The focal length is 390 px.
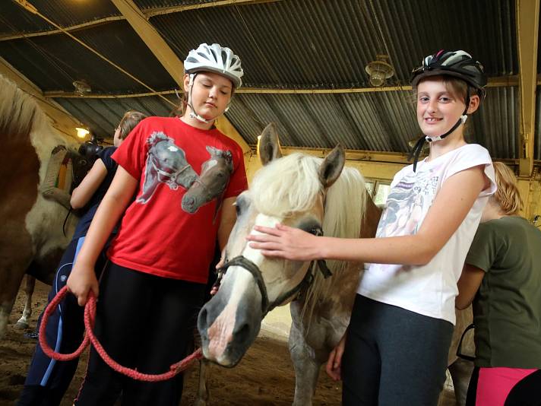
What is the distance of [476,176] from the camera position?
1124 mm

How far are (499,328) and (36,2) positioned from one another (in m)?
8.27

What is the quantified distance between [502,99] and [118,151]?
583cm

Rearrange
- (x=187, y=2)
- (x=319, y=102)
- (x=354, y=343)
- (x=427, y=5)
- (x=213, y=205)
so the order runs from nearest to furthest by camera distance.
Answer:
(x=354, y=343)
(x=213, y=205)
(x=427, y=5)
(x=187, y=2)
(x=319, y=102)

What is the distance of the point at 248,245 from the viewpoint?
45.7 inches

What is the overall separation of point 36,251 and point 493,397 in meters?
2.35

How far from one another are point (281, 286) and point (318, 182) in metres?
0.38

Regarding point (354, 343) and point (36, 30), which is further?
point (36, 30)

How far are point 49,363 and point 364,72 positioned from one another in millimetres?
5713

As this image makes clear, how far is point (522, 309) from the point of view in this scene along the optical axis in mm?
1484

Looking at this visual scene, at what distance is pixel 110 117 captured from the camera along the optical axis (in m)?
9.89

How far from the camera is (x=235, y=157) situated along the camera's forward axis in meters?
1.62

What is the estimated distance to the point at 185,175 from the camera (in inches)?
56.6

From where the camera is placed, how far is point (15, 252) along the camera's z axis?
210 cm

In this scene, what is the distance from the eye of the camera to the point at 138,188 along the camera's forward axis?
4.91ft

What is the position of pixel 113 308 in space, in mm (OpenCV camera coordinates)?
(-544, 365, 1333)

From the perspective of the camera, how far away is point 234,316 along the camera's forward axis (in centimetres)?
105

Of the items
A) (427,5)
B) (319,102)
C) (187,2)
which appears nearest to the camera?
(427,5)

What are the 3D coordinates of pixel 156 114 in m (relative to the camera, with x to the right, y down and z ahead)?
(-2.69, -2.08, 9.04)

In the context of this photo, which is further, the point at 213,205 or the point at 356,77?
the point at 356,77

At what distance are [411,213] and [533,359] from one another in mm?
774

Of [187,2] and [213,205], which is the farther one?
[187,2]

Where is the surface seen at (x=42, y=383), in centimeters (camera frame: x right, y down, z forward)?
(-91, 72, 153)
